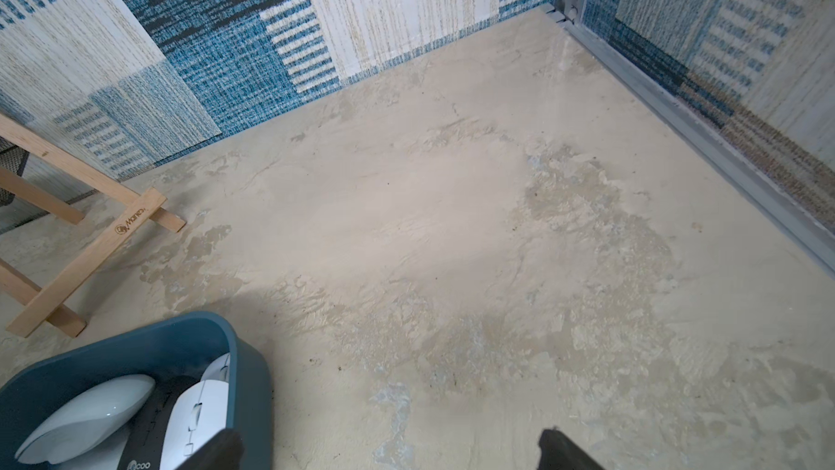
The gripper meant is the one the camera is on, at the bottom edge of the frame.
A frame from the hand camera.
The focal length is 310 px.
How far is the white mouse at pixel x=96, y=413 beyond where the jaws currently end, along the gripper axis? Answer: The approach-axis offset between the TCP and the white mouse at pixel x=96, y=413 is 11.7 cm.
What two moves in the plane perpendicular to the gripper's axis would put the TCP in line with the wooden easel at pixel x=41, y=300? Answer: To line the gripper up with the wooden easel at pixel x=41, y=300 in its own frame, it should move 37.2 cm left and 8.2 cm down.
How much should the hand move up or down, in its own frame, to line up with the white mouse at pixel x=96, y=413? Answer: The up/down move of the end effector in its own frame that lines it up with the white mouse at pixel x=96, y=413 is 12.4 cm down.
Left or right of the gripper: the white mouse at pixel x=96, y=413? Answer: Compared with the jaws, the white mouse at pixel x=96, y=413 is off to the left.
